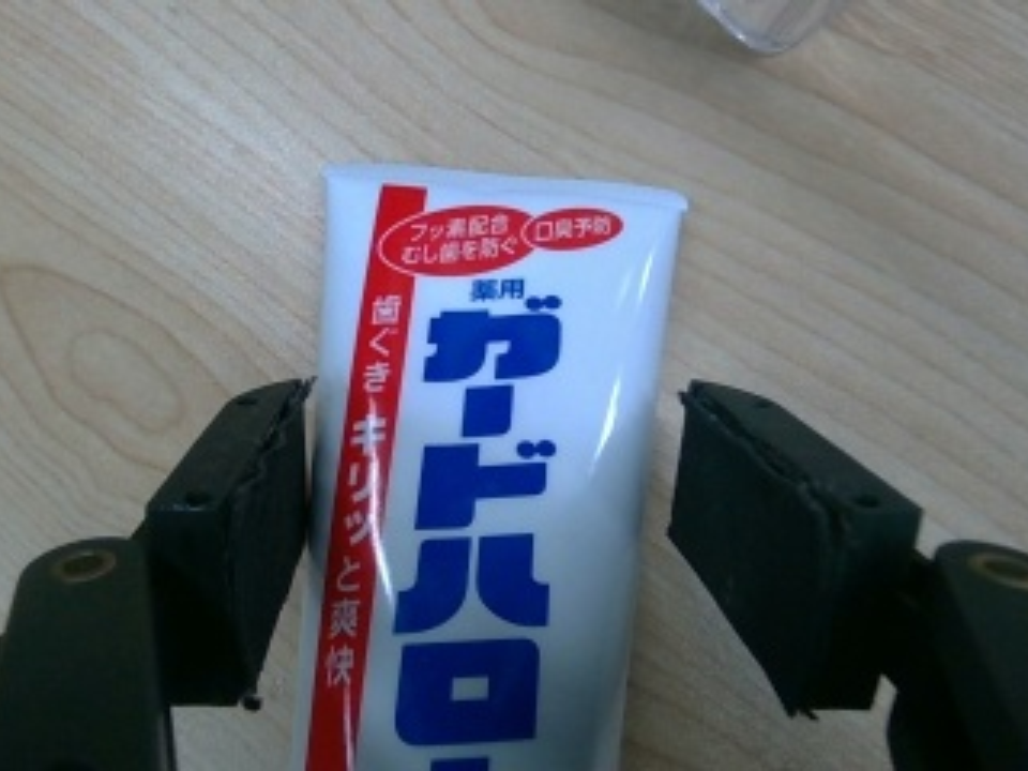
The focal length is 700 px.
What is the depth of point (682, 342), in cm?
12.1
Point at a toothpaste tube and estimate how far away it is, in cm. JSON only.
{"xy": [496, 274], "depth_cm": 10.8}
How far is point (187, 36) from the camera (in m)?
0.134
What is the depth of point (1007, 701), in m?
0.049
